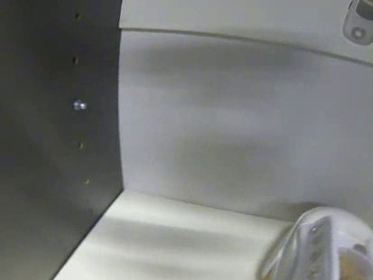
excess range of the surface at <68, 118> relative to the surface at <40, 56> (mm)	38
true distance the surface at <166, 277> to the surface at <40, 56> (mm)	170
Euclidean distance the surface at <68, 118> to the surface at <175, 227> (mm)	124
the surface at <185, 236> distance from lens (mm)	214
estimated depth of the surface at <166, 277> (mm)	177
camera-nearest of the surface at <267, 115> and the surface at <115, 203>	surface at <267, 115>
